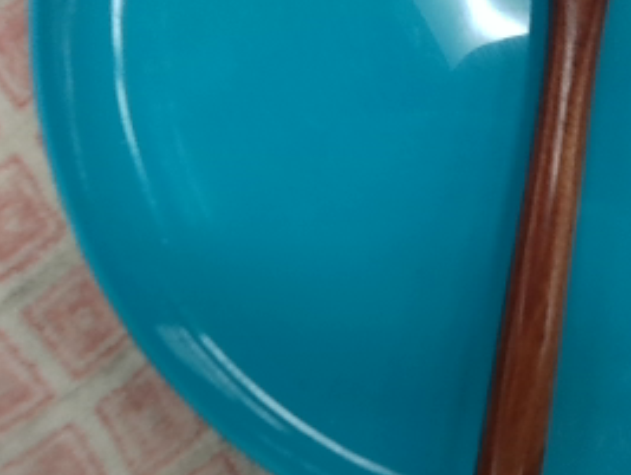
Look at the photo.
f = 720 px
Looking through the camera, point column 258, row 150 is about 4.9 in away.
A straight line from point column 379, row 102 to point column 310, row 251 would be 1.1 in long.
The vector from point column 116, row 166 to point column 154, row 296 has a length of 0.9 in.
